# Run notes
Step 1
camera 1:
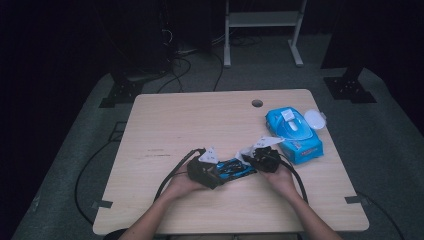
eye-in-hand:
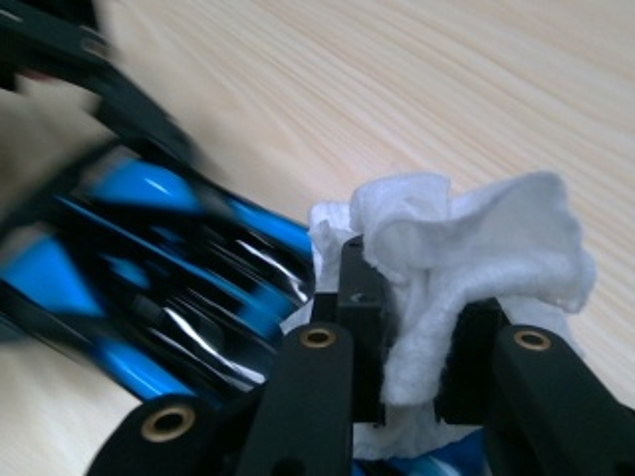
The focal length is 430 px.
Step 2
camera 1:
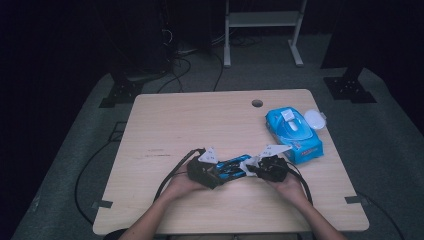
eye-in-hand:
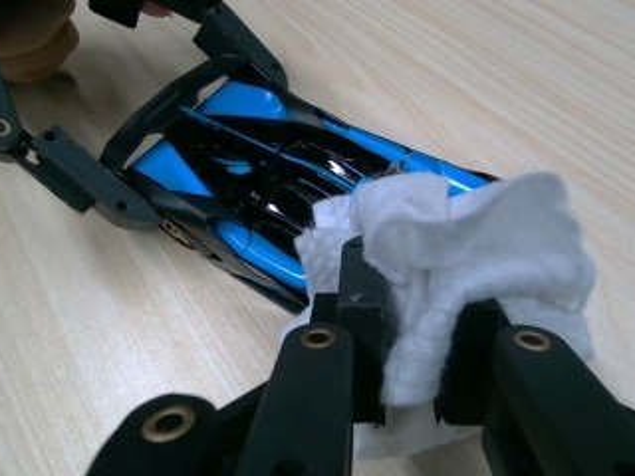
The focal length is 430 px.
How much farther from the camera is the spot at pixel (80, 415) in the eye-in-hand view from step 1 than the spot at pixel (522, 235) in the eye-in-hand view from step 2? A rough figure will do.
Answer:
5 centimeters.
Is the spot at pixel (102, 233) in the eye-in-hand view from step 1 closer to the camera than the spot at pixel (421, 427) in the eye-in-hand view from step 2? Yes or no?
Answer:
No.
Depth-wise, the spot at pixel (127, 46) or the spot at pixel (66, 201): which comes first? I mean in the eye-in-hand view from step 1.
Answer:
The spot at pixel (66, 201).
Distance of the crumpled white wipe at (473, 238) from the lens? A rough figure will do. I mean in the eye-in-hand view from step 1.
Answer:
~8 centimeters.
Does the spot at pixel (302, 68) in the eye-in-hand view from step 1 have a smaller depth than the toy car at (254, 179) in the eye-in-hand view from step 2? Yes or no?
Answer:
No.
